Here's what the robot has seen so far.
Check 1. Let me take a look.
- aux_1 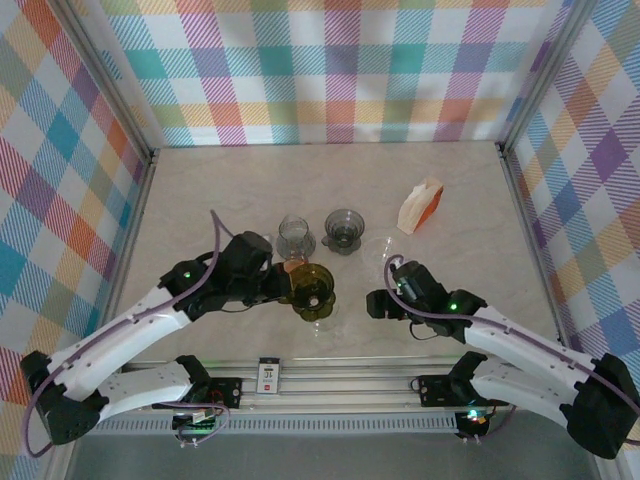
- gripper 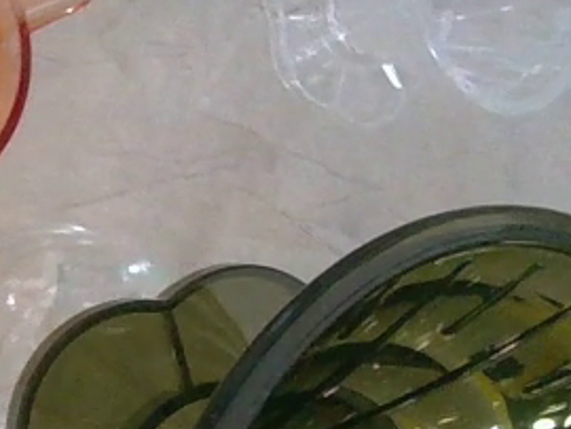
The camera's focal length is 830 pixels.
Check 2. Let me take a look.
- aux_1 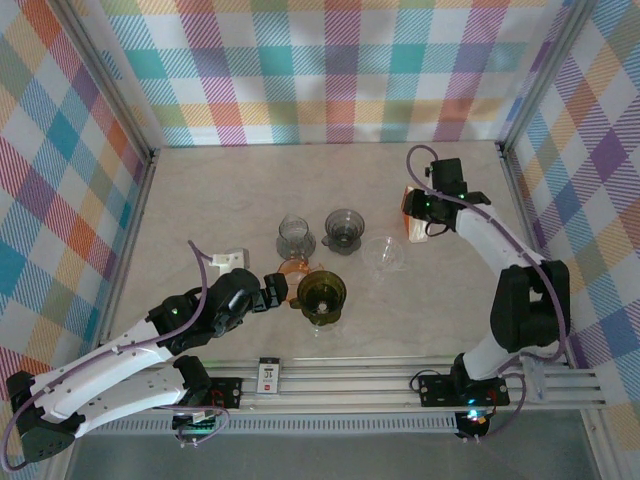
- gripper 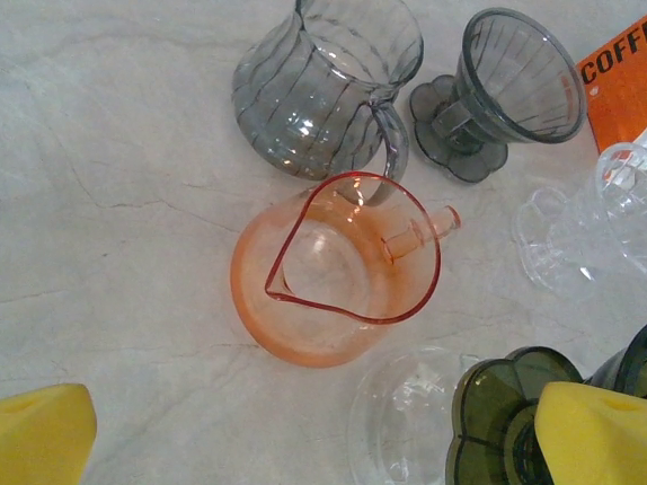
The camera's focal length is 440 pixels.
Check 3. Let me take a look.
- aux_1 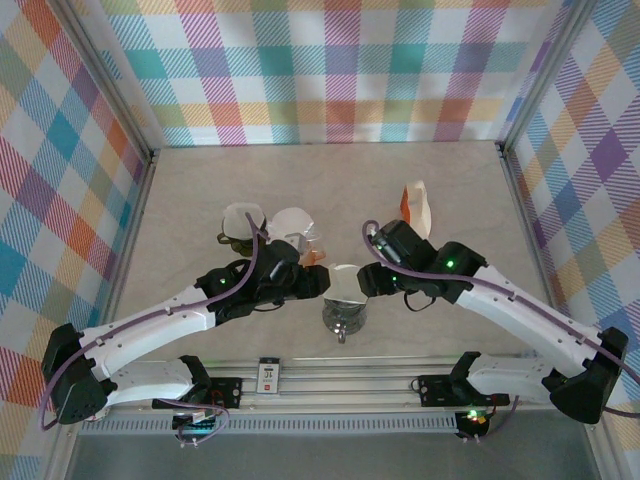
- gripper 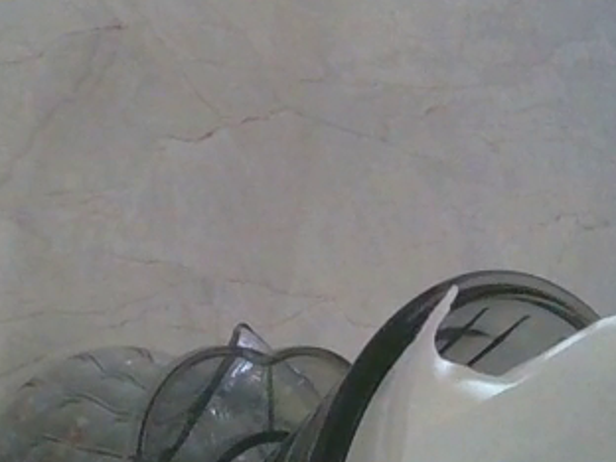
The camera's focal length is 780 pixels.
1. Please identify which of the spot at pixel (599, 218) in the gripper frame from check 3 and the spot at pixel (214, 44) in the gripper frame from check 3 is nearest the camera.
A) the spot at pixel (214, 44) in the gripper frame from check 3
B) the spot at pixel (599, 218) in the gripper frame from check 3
A
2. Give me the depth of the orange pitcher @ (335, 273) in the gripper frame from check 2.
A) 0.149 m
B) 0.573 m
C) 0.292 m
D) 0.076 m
C
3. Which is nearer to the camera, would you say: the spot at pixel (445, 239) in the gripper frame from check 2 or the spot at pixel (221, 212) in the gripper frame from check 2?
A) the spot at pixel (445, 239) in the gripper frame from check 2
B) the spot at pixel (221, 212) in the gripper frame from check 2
B
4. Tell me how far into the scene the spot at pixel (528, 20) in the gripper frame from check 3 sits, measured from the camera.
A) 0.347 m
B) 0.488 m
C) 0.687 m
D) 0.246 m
B
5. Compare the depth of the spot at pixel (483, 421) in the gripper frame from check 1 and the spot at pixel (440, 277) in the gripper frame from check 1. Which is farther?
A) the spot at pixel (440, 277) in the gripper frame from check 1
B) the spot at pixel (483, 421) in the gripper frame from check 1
B
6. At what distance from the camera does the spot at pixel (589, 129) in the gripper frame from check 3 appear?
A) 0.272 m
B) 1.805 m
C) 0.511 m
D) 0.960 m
C
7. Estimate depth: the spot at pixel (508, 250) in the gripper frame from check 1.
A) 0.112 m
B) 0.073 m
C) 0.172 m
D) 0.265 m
A
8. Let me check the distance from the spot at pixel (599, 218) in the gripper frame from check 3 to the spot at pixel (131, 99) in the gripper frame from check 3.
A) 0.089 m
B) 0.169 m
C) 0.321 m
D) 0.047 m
C
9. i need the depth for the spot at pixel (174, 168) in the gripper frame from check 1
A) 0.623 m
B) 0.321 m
B
